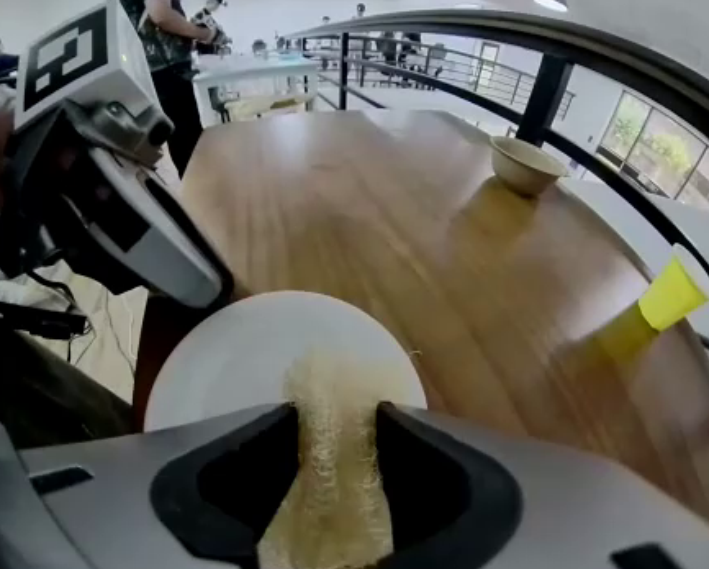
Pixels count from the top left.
Relative to the camera, is the spot at (x=257, y=76) farther off than the spot at (x=149, y=414)? Yes or no? -> yes
Compute the depth of the plate near (x=236, y=353) in camera coordinates. [centimetres] Answer in a sentence. -> In camera coordinates, the plate near (x=236, y=353) has a depth of 13.5 cm.
Need the closer of the spot at (x=264, y=423) and the spot at (x=485, y=351) to the camera. Answer in a sentence. -> Of the two, the spot at (x=264, y=423) and the spot at (x=485, y=351), the one nearest the camera is the spot at (x=264, y=423).
Find the distance between the plate near (x=236, y=353) and the spot at (x=305, y=309). [centimetres] Answer in a sentence. -> Measured in 3D, the distance from the plate near (x=236, y=353) to the spot at (x=305, y=309) is 5.1 cm.
